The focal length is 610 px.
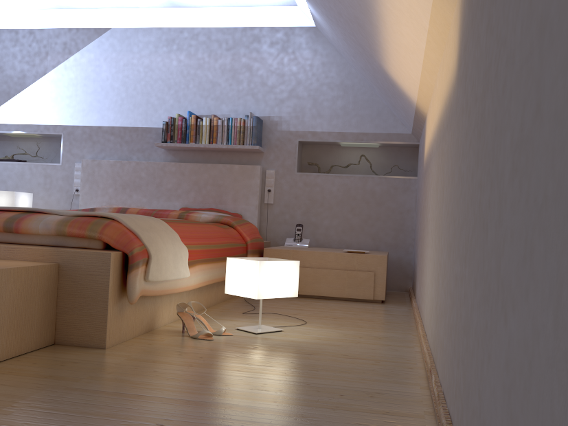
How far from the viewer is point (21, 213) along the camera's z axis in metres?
2.53

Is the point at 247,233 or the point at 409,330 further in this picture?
the point at 247,233

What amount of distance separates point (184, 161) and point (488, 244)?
457 cm

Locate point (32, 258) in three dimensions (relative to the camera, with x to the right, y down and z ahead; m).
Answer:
(-0.96, 0.17, 2.31)

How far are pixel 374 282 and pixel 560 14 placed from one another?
359 centimetres

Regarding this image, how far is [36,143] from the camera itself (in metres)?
6.00

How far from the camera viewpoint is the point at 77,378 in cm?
183

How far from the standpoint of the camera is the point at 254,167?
17.0ft

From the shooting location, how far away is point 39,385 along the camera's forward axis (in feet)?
5.66

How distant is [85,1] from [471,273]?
5.11 m

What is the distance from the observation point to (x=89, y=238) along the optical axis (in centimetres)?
237

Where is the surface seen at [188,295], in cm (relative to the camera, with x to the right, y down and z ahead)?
(-49, 42, 313)

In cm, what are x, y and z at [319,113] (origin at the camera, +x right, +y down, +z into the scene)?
(30, -84, 519)

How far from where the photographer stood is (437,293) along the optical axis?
2.11 m

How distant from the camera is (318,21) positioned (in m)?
4.89

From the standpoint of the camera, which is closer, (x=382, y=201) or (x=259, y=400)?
(x=259, y=400)

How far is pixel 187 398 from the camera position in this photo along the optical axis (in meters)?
1.67

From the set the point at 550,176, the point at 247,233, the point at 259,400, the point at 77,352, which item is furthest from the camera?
the point at 247,233

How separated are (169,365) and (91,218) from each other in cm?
76

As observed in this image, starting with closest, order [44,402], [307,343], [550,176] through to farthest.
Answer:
[550,176] → [44,402] → [307,343]

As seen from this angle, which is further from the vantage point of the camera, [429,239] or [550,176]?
[429,239]

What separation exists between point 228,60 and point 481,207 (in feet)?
14.8

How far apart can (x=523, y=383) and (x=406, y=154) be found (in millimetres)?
4761
